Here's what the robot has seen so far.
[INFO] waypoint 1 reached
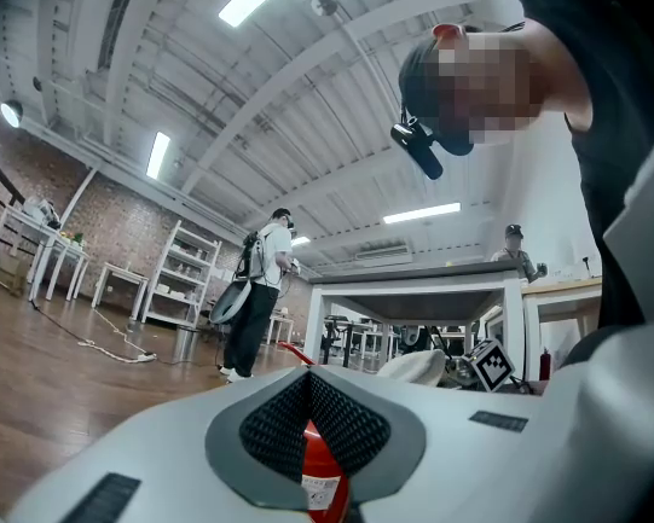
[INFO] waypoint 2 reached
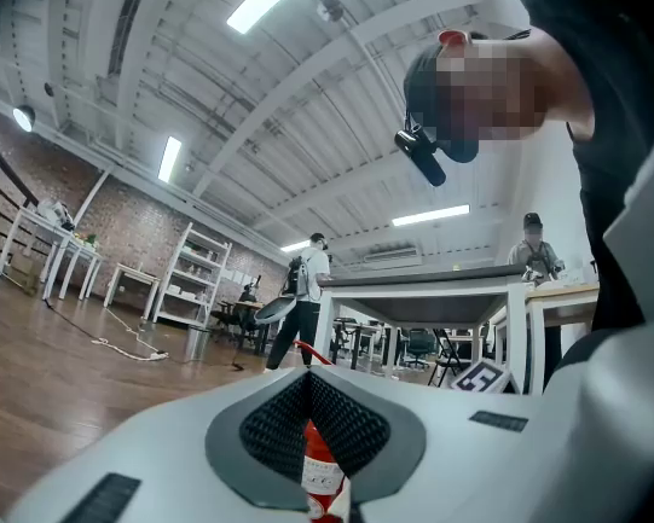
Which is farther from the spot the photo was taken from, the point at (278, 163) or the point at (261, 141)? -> the point at (278, 163)
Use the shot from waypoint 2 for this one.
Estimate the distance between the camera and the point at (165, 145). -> 2.35 m
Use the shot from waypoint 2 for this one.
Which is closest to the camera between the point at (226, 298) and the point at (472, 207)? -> the point at (472, 207)
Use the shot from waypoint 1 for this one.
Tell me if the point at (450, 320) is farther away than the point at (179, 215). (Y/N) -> N
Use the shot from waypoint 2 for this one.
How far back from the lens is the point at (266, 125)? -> 2.22 m
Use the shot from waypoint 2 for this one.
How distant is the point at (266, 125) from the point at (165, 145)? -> 2.15 m
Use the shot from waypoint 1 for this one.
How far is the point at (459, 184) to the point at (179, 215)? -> 5.70 m
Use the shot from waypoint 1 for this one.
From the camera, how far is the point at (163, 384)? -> 0.70 m
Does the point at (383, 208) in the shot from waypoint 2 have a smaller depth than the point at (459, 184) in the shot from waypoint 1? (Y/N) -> N
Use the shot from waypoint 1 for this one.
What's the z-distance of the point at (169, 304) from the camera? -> 3.01 m
